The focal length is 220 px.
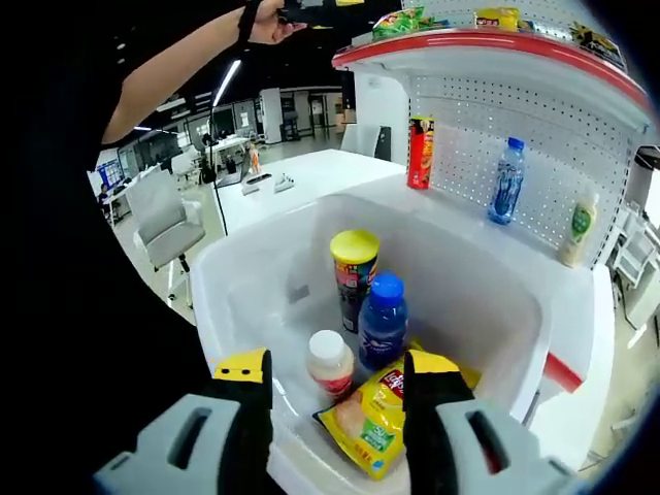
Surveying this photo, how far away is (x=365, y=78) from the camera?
2.623m

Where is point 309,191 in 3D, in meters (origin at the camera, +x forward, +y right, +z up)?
(1.042, -0.146, 0.279)

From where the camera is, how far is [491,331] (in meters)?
0.223

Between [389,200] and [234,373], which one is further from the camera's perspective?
[389,200]

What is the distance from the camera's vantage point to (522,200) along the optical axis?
0.399m

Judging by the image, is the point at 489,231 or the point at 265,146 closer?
the point at 489,231

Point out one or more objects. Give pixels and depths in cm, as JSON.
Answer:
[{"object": "yellow snack pack", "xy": [372, 419], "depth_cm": 19.2}, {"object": "white basket", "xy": [222, 270], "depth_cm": 30.3}]

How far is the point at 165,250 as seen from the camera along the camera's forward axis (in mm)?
1221

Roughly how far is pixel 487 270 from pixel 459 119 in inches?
18.89

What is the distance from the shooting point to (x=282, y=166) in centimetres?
154.0

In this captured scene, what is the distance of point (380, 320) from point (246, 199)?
102.1 centimetres

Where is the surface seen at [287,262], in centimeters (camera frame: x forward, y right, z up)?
(39.4, -9.7, -2.7)

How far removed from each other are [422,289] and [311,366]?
0.196m

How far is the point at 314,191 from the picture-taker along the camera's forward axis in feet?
3.408

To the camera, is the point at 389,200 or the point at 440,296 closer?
the point at 440,296

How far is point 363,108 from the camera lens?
9.782 ft

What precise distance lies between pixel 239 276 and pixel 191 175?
6.066 meters

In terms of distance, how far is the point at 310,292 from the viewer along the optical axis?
45.9 cm
